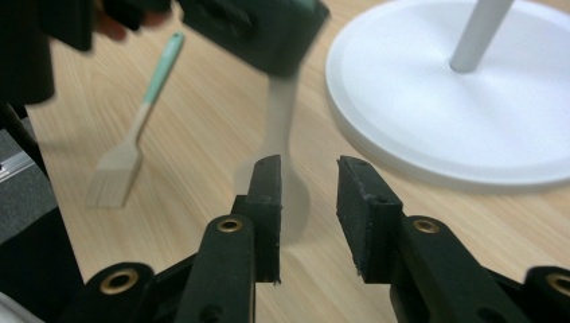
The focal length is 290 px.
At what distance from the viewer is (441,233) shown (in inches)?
2.60

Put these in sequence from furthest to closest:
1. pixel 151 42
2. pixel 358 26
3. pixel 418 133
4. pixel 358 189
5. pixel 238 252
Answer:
1. pixel 151 42
2. pixel 358 26
3. pixel 418 133
4. pixel 358 189
5. pixel 238 252

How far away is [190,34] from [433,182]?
0.904ft

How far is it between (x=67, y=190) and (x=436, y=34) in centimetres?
31.7

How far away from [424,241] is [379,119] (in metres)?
0.151

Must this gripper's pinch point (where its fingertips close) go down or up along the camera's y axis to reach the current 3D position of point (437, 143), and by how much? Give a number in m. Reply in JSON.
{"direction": "up", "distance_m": 0.020}

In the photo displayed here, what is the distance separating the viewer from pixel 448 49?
9.12 inches

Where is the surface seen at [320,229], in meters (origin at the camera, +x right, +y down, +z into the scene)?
(0.022, 0.040, 0.175)

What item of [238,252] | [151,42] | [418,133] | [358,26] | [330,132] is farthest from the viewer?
[151,42]

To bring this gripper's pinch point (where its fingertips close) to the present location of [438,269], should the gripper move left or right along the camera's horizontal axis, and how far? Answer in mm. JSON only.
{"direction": "right", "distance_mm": 20}

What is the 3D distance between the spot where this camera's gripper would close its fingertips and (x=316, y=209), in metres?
0.074

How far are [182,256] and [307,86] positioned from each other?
0.159 meters

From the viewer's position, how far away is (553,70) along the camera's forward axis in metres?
0.205

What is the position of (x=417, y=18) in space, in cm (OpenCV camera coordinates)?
(11.9, -12.8, 25.8)

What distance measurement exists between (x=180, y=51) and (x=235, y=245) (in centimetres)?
28.2

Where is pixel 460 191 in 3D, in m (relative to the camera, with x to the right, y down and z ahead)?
(0.107, 0.018, 0.176)

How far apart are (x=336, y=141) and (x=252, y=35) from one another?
0.131 m

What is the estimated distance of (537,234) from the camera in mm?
158

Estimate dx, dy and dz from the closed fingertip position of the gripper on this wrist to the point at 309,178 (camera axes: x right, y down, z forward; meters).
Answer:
(0.008, 0.002, 0.083)

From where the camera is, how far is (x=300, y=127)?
220mm

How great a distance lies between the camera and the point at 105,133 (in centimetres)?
24.3

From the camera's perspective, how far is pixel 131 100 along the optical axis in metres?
0.262

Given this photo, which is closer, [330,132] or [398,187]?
[398,187]

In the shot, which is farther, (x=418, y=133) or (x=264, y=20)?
(x=418, y=133)

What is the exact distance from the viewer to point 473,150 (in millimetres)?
179

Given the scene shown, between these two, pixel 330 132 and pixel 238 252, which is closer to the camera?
pixel 238 252

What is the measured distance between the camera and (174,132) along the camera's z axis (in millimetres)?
234
